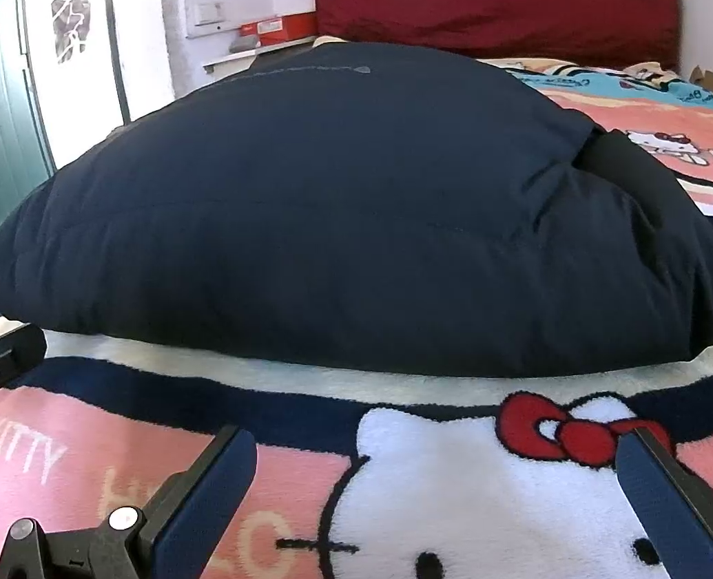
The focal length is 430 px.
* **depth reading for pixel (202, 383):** 220 mm
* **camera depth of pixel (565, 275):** 156 mm
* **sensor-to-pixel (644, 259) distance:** 151 mm
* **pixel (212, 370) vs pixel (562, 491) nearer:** pixel (562, 491)
